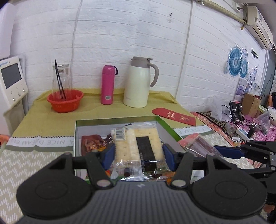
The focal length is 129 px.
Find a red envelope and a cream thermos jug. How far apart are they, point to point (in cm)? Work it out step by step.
Red envelope: pixel (174, 115), depth ≈ 63.6 cm
Cream thermos jug: pixel (138, 83), depth ≈ 61.4 cm
Difference across the image ≈ 24.2 cm
Depth difference = 63.6 − 61.4 = 2.2 cm
Total distance = √(difference across the image² + depth difference²) = √(24.2² + 2.2²) = 24.3 cm
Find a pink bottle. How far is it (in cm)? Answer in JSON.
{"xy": [108, 85], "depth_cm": 60.5}
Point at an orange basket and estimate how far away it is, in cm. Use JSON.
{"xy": [65, 103], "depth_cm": 45.4}
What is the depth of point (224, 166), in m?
0.074
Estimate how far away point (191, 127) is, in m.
0.543
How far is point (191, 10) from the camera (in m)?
0.597
